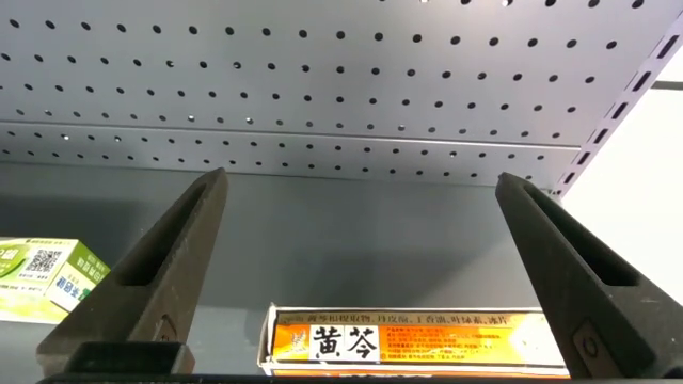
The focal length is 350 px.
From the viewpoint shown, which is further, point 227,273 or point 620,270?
point 227,273

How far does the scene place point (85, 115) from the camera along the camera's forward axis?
311 mm

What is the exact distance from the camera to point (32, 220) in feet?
1.056

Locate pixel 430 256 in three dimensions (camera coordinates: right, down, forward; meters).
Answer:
(0.075, 0.054, 0.289)

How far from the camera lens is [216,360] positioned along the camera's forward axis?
24.5 cm

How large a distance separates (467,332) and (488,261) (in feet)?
0.330

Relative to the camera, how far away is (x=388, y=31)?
0.775 feet

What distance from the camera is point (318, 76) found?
26.4 centimetres

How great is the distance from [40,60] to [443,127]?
0.328 metres

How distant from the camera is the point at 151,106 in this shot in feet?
0.968

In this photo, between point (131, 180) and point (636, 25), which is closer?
point (636, 25)

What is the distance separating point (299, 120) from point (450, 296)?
187 mm

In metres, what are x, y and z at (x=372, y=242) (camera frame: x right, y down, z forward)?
(0.029, 0.043, 0.296)

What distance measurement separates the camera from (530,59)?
244mm

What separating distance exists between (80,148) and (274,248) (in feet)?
0.732

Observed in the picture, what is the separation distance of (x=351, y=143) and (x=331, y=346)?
178 mm

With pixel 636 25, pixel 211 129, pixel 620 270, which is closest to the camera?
pixel 620 270

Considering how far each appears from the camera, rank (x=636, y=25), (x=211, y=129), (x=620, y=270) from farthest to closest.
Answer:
1. (x=211, y=129)
2. (x=636, y=25)
3. (x=620, y=270)

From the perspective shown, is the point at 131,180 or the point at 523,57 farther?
the point at 131,180

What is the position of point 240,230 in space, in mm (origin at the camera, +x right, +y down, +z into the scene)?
(-86, 35, 307)

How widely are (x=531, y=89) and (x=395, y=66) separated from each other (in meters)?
0.105

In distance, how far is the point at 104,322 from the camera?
6.6 cm

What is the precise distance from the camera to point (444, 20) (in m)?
0.228
